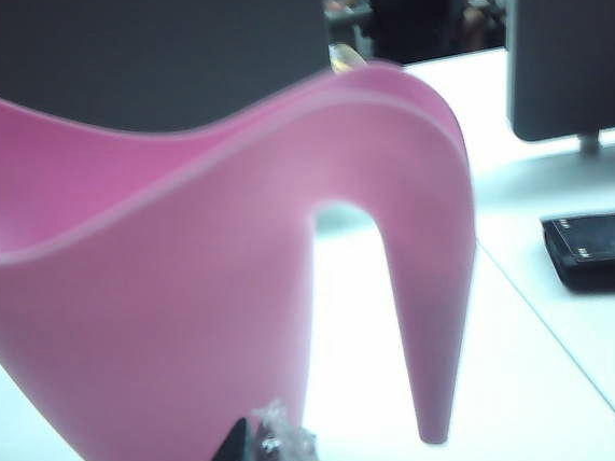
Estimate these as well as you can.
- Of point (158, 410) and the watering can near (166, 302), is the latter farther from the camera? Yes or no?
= No.
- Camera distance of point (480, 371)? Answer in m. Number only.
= 0.315
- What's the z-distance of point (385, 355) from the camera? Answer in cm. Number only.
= 34.1
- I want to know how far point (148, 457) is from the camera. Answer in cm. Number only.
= 20.4
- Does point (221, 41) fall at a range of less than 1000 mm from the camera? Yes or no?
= Yes.
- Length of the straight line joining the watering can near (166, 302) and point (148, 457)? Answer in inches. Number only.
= 3.3
